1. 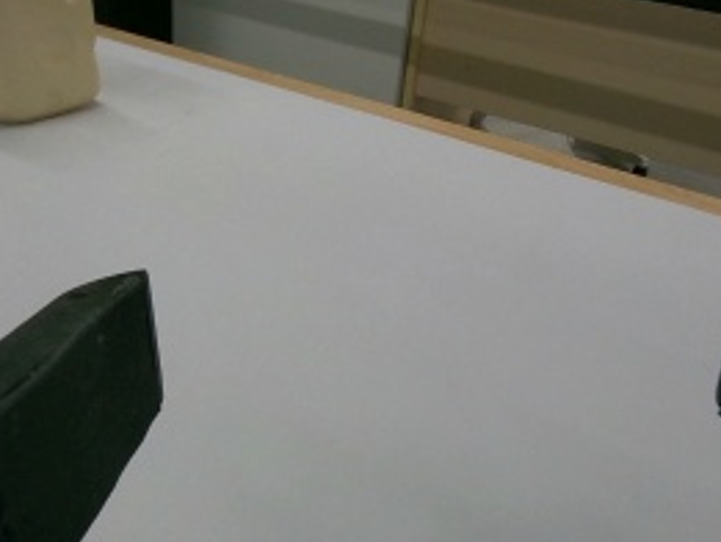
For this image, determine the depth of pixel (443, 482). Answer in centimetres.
19 centimeters

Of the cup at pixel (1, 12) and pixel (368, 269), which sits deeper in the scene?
The cup at pixel (1, 12)

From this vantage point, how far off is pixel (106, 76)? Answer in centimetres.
48 centimeters

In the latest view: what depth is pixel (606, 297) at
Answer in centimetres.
28 centimeters

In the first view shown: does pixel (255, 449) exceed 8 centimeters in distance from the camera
Yes

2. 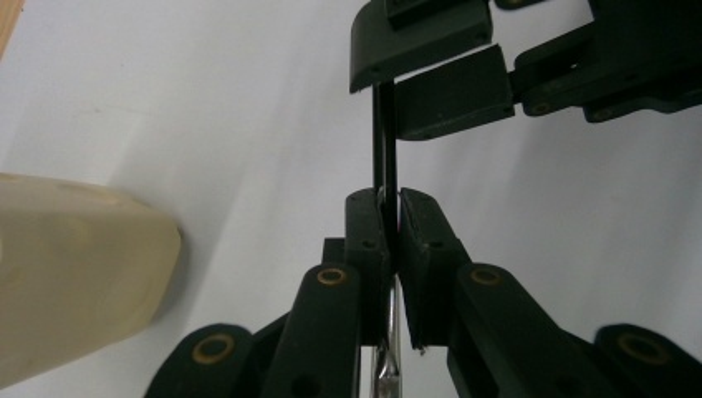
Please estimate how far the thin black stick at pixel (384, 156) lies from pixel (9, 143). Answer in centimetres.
32 centimeters

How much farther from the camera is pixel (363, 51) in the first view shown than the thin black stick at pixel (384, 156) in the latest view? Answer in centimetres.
145 centimeters

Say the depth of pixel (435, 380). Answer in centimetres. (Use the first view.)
22 centimeters

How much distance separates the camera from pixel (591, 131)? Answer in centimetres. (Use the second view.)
19 centimeters

